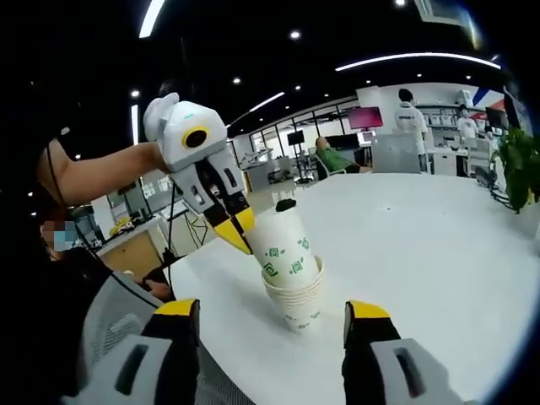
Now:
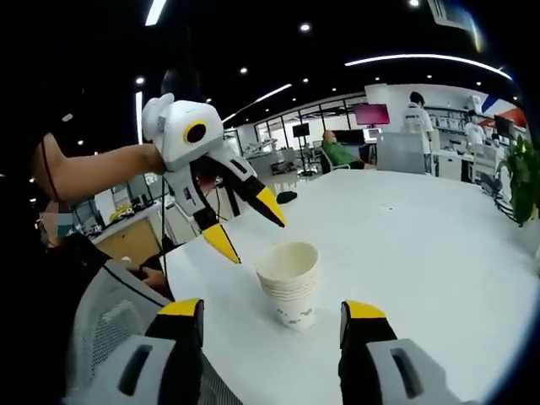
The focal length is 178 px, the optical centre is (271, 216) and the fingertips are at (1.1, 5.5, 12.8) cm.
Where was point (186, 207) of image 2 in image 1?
[195, 205]
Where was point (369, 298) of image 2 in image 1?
[372, 298]
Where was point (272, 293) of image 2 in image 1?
[279, 298]
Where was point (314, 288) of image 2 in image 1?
[320, 292]
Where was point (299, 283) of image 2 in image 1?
[305, 287]
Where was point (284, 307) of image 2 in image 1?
[291, 312]
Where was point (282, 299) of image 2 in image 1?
[289, 304]
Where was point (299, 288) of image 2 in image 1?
[305, 292]
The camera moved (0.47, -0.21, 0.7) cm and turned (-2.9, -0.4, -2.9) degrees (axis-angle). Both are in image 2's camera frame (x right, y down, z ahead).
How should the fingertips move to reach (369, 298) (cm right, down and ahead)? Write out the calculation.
Match in image 1: (372, 298)
Lens distortion: too large to triangulate
Depth by eye ≈ 23.5 cm
Right of the camera ≈ 15.9 cm
Down from the camera ≈ 13.3 cm
Offset = (right, down, depth) - fingertips = (15.9, 13.3, 23.5) - (1.1, 5.5, 12.8) = (14.8, 7.8, 10.7) cm
Between the fingers? no
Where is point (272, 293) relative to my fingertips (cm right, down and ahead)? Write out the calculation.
Match in image 1: (279, 298)
Lens distortion: small
With the camera's turn undone = (279, 298) rotated by (2.9, 0.4, 2.9) degrees = (276, 288)
Shift in y = 288 - 293 = -5 px, too small to triangulate
Depth by eye ≈ 18.0 cm
Right of the camera ≈ 0.2 cm
Down from the camera ≈ 8.3 cm
Offset = (right, down, depth) - fingertips = (0.2, 8.3, 18.0) - (1.1, 5.5, 12.8) = (-0.9, 2.8, 5.2) cm
Between the fingers? no
